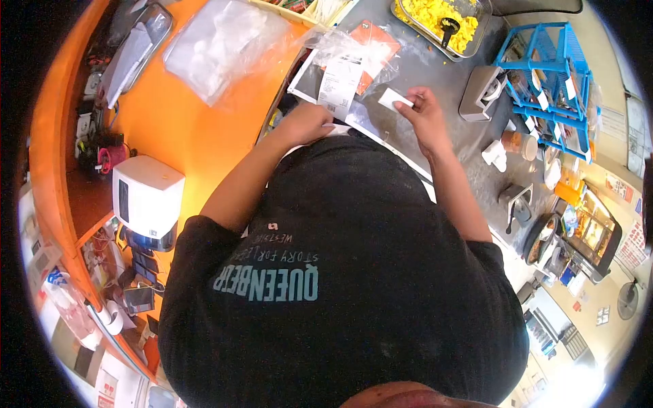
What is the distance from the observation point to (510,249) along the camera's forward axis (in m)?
2.501

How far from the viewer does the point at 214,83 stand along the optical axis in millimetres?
398

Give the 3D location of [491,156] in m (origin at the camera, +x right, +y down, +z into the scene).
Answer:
(0.535, -0.171, 0.594)

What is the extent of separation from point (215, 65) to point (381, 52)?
0.405 m

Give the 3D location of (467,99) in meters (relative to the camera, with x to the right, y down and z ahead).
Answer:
(0.390, -0.327, 0.506)

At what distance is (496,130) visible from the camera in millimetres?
568

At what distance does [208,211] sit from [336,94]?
0.358 meters

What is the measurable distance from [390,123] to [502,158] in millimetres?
469

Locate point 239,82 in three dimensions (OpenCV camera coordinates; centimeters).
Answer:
(-25.8, -30.7, 41.7)

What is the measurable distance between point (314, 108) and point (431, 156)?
24.4cm

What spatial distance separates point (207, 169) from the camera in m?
0.506

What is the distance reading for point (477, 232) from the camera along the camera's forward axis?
0.325m

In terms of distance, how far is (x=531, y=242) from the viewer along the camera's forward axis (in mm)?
837

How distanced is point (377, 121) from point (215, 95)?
0.439 meters

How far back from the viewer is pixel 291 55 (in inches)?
16.38

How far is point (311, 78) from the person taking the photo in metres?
0.444

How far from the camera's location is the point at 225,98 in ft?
1.409
